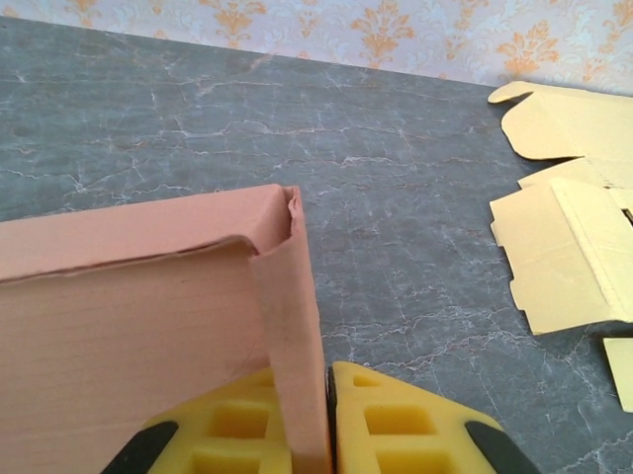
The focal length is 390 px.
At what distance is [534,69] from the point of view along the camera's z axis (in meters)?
0.387

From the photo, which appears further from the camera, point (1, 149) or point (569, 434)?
point (1, 149)

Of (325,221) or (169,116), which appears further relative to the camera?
(169,116)

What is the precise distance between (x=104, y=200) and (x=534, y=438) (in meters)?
0.256

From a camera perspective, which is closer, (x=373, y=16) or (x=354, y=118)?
(x=354, y=118)

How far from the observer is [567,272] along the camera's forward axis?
0.685 ft

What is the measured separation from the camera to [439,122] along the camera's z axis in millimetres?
335

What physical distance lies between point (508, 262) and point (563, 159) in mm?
117

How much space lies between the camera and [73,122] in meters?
0.273

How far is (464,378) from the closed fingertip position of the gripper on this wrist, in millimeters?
119

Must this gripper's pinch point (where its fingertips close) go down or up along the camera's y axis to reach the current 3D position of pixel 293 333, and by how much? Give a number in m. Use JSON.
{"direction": "up", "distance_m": 0.022}

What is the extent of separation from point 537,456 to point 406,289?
0.309ft

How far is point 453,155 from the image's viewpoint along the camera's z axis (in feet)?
1.003

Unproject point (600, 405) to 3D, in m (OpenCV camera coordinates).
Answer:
(0.135, 0.083, 0.184)

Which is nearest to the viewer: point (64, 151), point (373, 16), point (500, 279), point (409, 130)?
point (500, 279)

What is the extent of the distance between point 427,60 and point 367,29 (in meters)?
0.069

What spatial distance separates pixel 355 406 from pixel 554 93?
0.396 metres

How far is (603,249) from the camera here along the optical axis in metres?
0.213

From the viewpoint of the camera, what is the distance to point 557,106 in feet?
1.106

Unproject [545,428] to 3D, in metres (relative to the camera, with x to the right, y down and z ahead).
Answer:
(0.102, 0.088, 0.174)

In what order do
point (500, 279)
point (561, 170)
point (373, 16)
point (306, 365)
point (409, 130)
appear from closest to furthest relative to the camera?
point (306, 365)
point (500, 279)
point (561, 170)
point (409, 130)
point (373, 16)

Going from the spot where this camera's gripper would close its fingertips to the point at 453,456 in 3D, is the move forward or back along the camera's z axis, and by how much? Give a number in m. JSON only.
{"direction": "back", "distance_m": 0.038}

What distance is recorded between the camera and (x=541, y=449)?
0.168 meters

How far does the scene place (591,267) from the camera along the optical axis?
0.666ft

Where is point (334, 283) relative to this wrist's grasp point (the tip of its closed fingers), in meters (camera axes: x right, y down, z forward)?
(0.007, -0.008, 0.118)

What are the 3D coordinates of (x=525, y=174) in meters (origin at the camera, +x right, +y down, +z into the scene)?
(0.161, -0.047, 0.301)

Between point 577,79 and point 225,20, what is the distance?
35.8 cm
